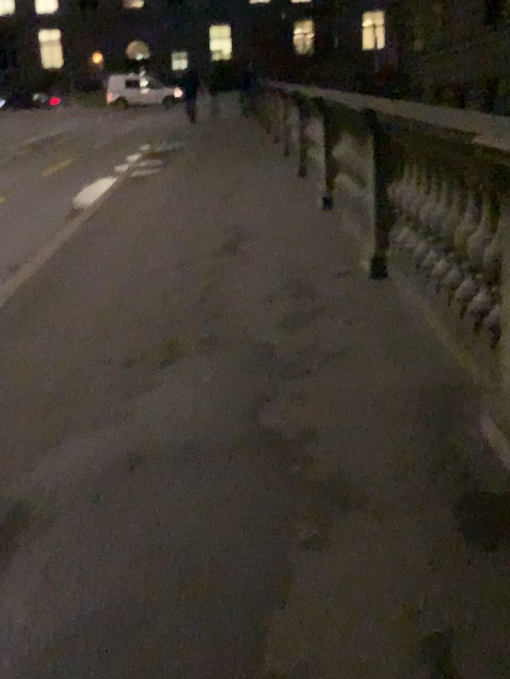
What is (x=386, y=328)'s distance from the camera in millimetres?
4758

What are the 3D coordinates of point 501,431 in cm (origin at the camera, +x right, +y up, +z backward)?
(86, -32, -315)

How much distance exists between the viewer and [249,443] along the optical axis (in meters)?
3.45

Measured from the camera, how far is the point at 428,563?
98.1 inches

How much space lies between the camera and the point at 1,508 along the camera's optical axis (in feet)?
10.2

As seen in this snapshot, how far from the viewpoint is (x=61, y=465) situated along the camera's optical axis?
3.42 metres

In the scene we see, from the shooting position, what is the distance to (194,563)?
2610 millimetres

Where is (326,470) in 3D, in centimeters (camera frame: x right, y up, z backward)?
(25, -45, -316)

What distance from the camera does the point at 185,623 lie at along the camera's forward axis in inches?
91.2

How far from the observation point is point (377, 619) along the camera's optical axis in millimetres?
2254

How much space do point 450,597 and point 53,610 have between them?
1057mm

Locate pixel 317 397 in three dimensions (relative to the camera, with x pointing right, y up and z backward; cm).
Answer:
(27, -25, -387)

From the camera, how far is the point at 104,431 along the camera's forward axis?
3.72m
